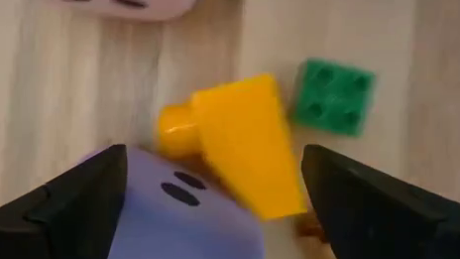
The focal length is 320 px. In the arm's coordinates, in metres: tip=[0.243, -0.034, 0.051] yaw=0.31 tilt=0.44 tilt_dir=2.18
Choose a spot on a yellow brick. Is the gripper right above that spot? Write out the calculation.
Yellow brick: pixel (243, 156)
Spot straight below the gripper: (223, 152)
Error right in the picture ≈ 0.008 m
Error up in the picture ≈ -0.001 m
Picture right, in the arm's axes = (cos(yaw), sin(yaw)) = (cos(0.31), sin(0.31)) = (0.952, 0.305)
Picture up, in the arm's axes = (-sin(yaw), cos(yaw)) = (-0.305, 0.952)
Move = error right × picture right + error up × picture up = 0.008 × (0.952, 0.305) + (-0.001) × (-0.305, 0.952) = (0.008, 0.001) m
Target = tip + move = (0.243, -0.034) + (0.008, 0.001) = (0.251, -0.033) m
Length of the move = √(0.008² + 0.001²) = 0.008 m
Lined up (within 0.02 m)? 0.008 < 0.02, so yes
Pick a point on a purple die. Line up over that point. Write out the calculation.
Purple die: pixel (179, 219)
Spot straight below the gripper: (223, 152)
Error right in the picture ≈ -0.013 m
Error up in the picture ≈ -0.018 m
Picture right, in the arm's axes = (cos(yaw), sin(yaw)) = (cos(0.31), sin(0.31)) = (0.952, 0.305)
Picture up, in the arm's axes = (-sin(yaw), cos(yaw)) = (-0.305, 0.952)
Move = error right × picture right + error up × picture up = -0.013 × (0.952, 0.305) + (-0.018) × (-0.305, 0.952) = (-0.007, -0.021) m
Target = tip + move = (0.243, -0.034) + (-0.007, -0.021) = (0.236, -0.055) m
Length of the move = √((-0.007)² + (-0.021)²) = 0.022 m
Lined up before the move (within 0.02 m)? 0.022 ≥ 0.02, so no
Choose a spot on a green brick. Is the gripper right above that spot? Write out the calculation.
Green brick: pixel (334, 96)
Spot straight below the gripper: (223, 152)
Error right in the picture ≈ 0.050 m
Error up in the picture ≈ 0.025 m
Picture right, in the arm's axes = (cos(yaw), sin(yaw)) = (cos(0.31), sin(0.31)) = (0.952, 0.305)
Picture up, in the arm's axes = (-sin(yaw), cos(yaw)) = (-0.305, 0.952)
Move = error right × picture right + error up × picture up = 0.050 × (0.952, 0.305) + 0.025 × (-0.305, 0.952) = (0.040, 0.039) m
Target = tip + move = (0.243, -0.034) + (0.040, 0.039) = (0.283, 0.005) m
Length of the move = √(0.040² + 0.039²) = 0.056 m
Lined up (within 0.02 m)? 0.056 ≥ 0.02, so no
